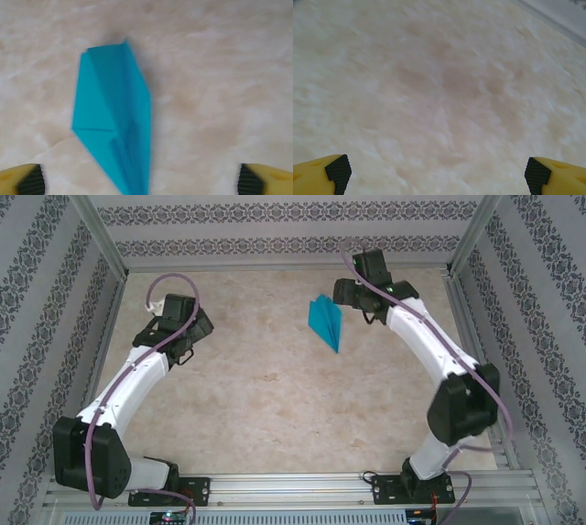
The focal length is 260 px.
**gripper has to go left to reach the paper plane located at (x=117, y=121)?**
Yes

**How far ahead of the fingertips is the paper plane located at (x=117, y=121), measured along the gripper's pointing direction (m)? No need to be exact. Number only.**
0.17

